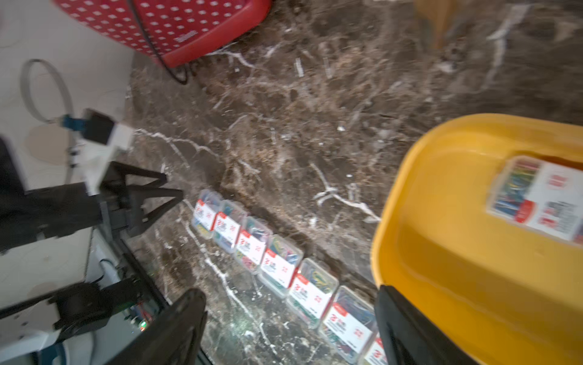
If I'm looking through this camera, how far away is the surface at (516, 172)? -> 166 millimetres
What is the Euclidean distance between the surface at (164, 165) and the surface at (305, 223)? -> 353 millimetres
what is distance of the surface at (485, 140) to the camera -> 177 millimetres
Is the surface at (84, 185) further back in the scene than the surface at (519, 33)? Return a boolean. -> true
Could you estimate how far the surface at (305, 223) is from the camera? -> 289 millimetres
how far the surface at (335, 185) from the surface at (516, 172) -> 161 millimetres
